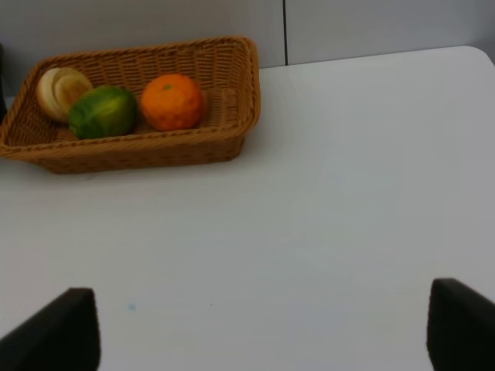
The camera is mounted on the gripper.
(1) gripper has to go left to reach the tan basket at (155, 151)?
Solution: Yes.
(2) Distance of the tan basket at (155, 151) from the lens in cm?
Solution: It's roughly 50.2 cm from the lens.
